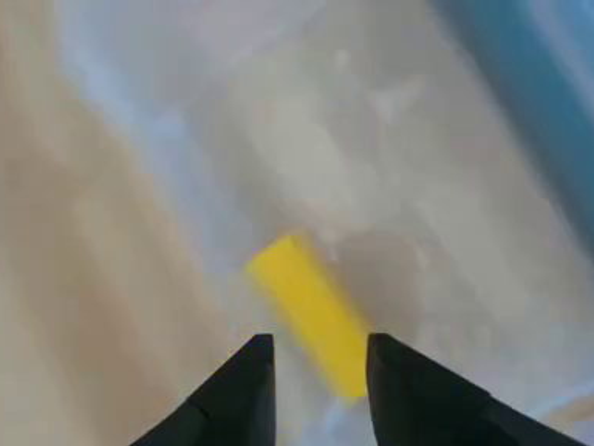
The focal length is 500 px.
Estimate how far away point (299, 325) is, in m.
0.206
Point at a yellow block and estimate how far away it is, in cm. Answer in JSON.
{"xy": [310, 313], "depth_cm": 20.4}
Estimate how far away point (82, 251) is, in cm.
24.7
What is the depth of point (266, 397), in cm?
8.2
